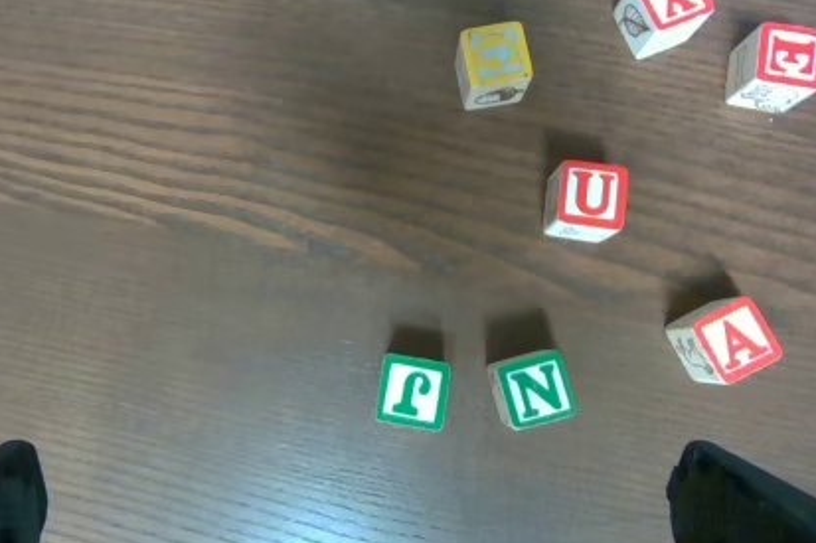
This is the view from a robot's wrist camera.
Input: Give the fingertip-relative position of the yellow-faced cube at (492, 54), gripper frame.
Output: Right 6.9 centimetres, then up 2.2 centimetres, then forward 25.1 centimetres.
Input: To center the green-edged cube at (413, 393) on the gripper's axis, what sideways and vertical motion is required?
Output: Right 2.9 centimetres, then down 11.0 centimetres.
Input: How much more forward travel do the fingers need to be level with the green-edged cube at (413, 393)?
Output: 15.9 centimetres.
